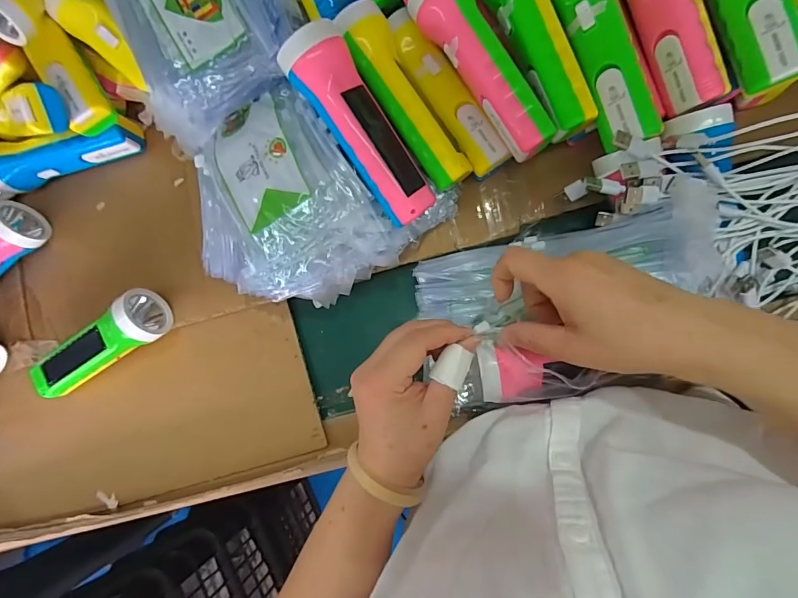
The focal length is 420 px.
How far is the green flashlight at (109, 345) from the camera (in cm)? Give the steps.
Opposite edges: (32, 383), (167, 301)
Actual span ≈ 16.4 cm
Span in the image = sqrt((167 - 32)^2 + (383 - 301)^2) = 158 px
Distance from the camera = focal length * actual span / span in the image = 420 * 16.4 / 158 = 43.6 cm
